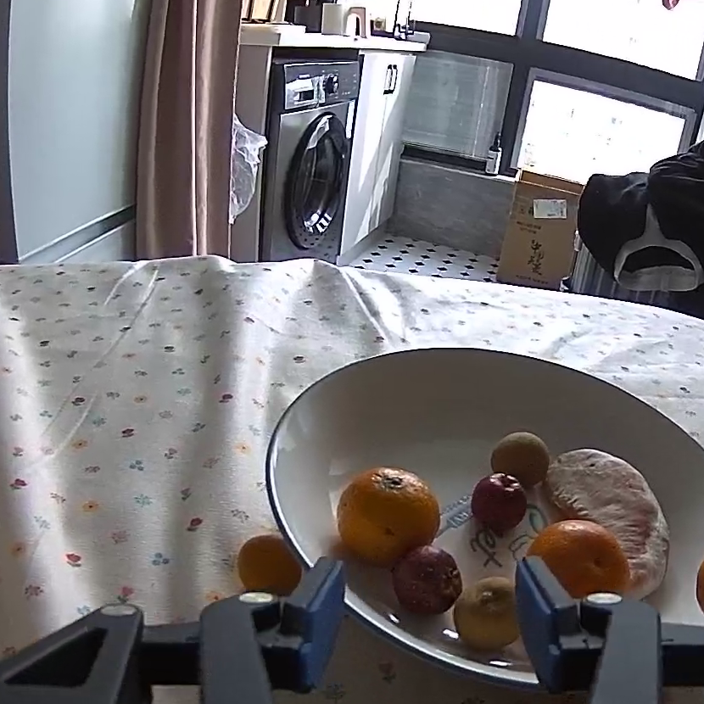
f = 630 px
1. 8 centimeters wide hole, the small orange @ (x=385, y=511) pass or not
yep
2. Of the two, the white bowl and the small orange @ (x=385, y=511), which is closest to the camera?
the small orange
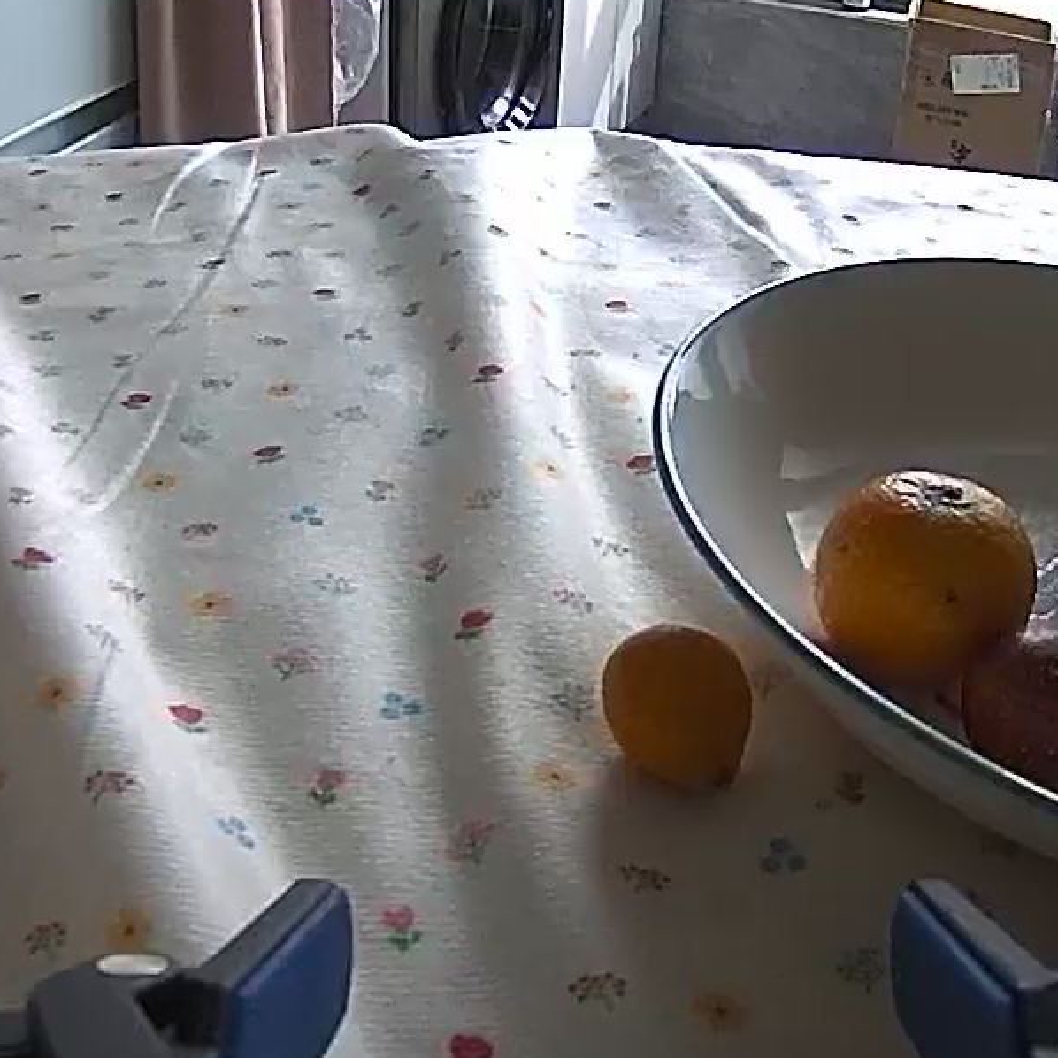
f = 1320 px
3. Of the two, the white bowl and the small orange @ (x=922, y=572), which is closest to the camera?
the small orange
